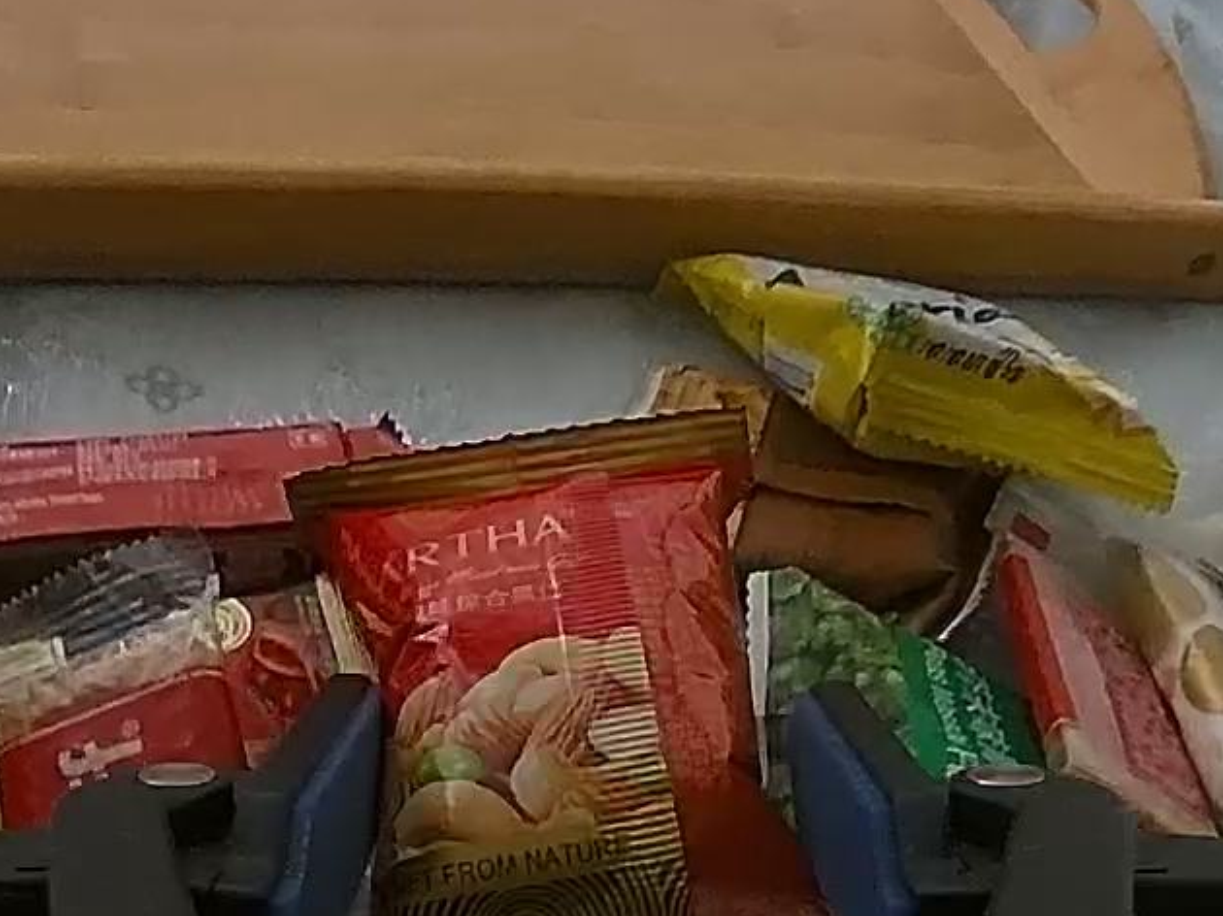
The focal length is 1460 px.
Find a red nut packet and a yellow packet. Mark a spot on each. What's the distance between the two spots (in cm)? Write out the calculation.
Red nut packet: pixel (561, 689), depth ≈ 14.7 cm
Yellow packet: pixel (921, 383), depth ≈ 23.4 cm
Gap across the image ≈ 6.4 cm
Depth gap = 23.4 - 14.7 = 8.7 cm
Distance = √(gap across the image² + depth gap²) = √(6.4² + 8.7²) = 10.8 cm
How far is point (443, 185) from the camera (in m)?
0.27
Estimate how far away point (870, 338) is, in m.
0.23
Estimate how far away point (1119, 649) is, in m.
0.22
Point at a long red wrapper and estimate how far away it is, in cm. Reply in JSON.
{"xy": [107, 484], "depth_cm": 20.5}
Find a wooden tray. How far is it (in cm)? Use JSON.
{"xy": [416, 8], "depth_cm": 36.1}
